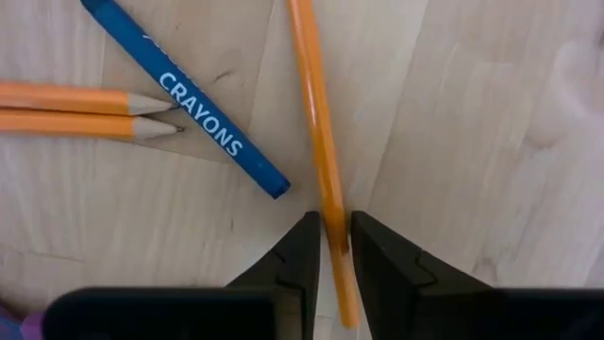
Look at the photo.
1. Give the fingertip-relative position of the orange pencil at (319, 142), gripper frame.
0.6 centimetres left, 3.1 centimetres up and 0.4 centimetres back
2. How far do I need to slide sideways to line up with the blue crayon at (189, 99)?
4.4 centimetres left
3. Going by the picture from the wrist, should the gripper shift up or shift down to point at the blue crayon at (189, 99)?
Up
